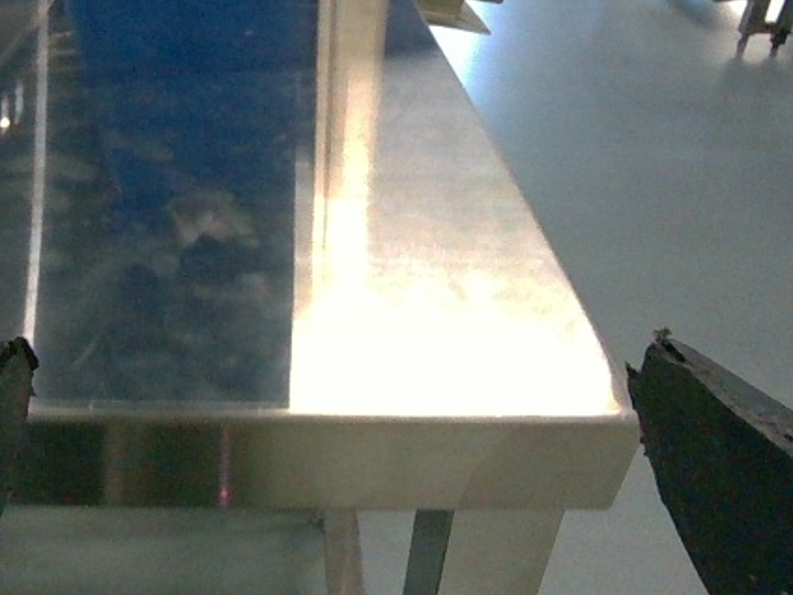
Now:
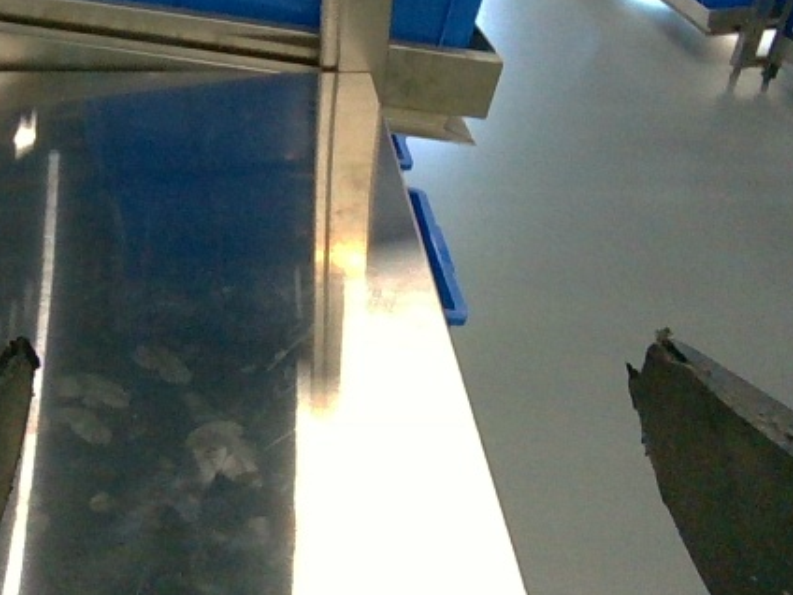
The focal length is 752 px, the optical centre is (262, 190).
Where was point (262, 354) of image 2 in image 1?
[258, 138]
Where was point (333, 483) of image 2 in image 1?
[347, 243]
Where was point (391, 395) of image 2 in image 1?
[416, 170]
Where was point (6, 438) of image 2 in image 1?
on the gripper
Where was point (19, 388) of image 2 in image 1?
on the gripper
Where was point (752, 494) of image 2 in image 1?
on the gripper
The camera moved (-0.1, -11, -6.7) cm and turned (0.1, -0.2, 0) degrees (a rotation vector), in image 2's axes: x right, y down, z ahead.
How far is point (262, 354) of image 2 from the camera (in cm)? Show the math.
Same point in image 1: (258, 138)
Lens distortion: small
Corrected for the turn = (258, 138) rotated by (-0.1, 0.2, 0) degrees = (261, 139)
Shift in y = 139 - 354 = -215 px
Pixels from centre = 139 - 190 = -51 px
Depth = (focal length * move down - pixels from centre * move ahead) / shift = (752 * (-11) - (-51) * (-6.7)) / (-215) = (-8272 - 341.7) / (-215) = -8613.7 / (-215) = 40.1 cm
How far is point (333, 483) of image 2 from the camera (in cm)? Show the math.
Same point in image 1: (347, 243)
Lens distortion: small
Corrected for the turn = (347, 243) rotated by (-0.1, 0.2, 0) degrees = (350, 244)
Shift in y = 244 - 483 = -239 px
Pixels from centre = 244 - 190 = 54 px
Depth = (focal length * move down - pixels from centre * move ahead) / shift = (752 * (-11) - 54 * (-6.7)) / (-239) = (-8272 - (-361.8)) / (-239) = -7910.2 / (-239) = 33.1 cm
